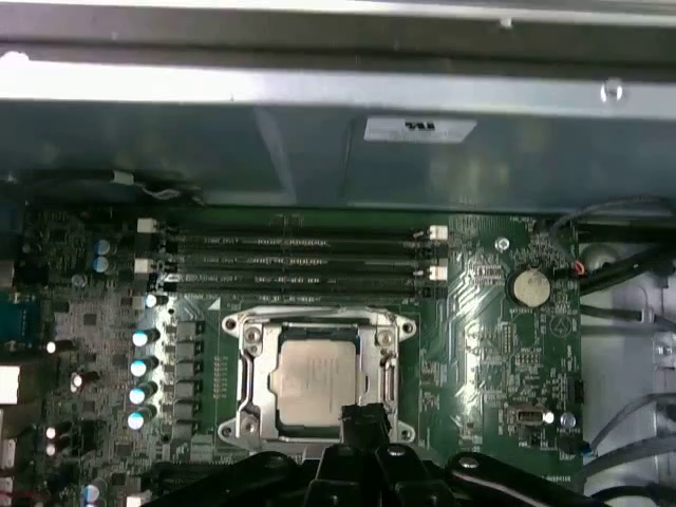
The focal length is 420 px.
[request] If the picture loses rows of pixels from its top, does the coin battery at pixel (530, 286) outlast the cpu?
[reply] No
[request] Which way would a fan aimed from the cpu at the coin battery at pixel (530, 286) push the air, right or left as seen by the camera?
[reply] Right
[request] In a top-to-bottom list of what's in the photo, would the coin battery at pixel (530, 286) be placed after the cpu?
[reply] No
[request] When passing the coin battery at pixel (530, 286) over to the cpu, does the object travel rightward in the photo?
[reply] No
